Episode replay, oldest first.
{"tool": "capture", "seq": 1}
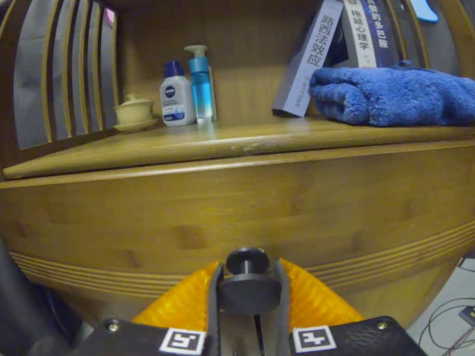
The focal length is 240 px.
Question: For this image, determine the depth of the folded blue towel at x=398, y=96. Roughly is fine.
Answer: about 155 millimeters

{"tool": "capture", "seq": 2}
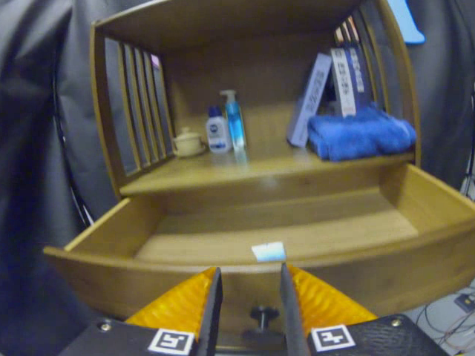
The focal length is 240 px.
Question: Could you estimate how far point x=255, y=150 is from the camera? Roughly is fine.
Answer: about 594 millimeters

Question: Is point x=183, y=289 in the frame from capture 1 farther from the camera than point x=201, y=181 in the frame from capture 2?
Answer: no

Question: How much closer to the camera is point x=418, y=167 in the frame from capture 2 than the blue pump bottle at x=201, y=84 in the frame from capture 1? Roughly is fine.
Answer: 95 millimeters

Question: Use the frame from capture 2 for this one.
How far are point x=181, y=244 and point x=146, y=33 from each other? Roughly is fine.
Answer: about 554 millimeters

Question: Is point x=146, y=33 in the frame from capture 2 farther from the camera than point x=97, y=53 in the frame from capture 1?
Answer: yes

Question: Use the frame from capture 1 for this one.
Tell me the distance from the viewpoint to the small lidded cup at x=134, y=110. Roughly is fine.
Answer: about 414 millimeters

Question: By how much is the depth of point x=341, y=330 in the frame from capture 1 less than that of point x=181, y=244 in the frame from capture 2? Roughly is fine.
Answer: 352 millimeters

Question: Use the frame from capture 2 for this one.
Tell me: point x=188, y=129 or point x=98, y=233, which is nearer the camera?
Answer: point x=98, y=233

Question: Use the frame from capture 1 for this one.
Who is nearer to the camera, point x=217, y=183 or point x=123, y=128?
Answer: point x=217, y=183

